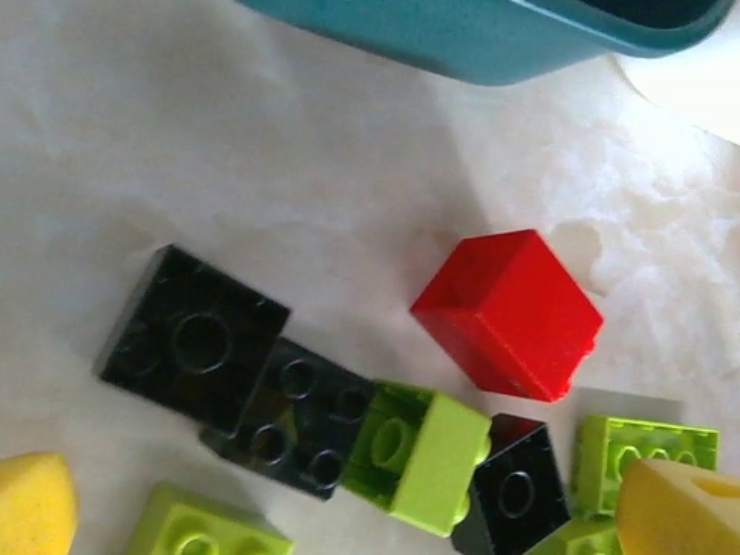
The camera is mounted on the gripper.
the spot at [112, 52] distance to camera	0.144 m
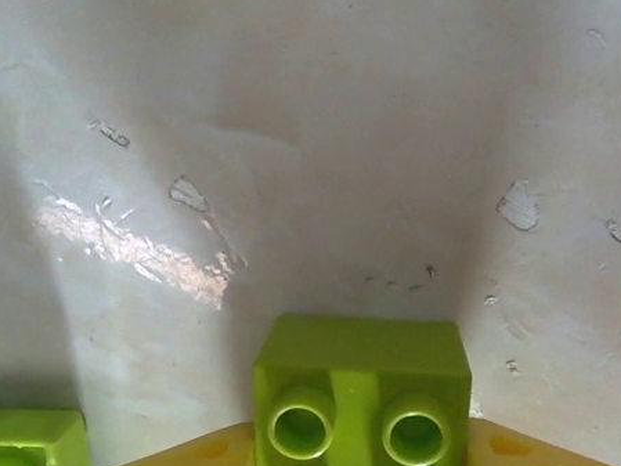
the lime green studded plastic brick near [361, 439] distance to camera	0.078 m
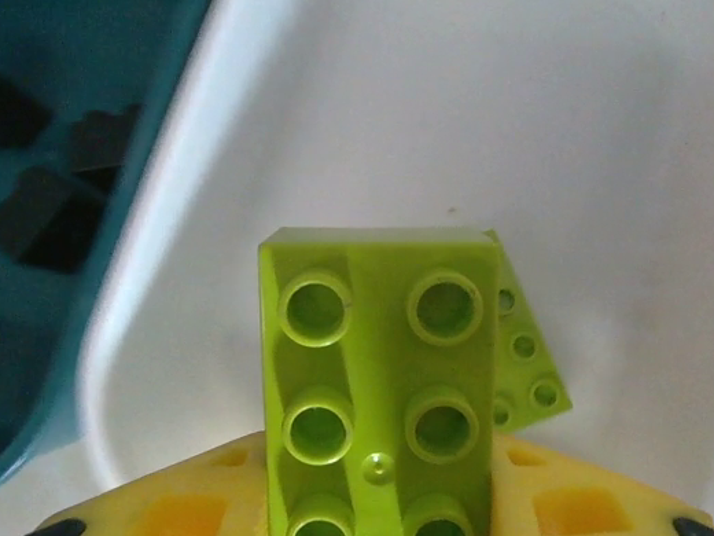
the lime green lego near [382, 404] distance to camera	0.071 m
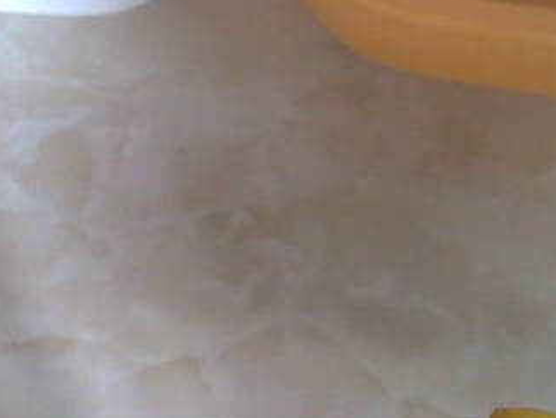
the orange tray near [501, 25] distance to camera	0.125 m
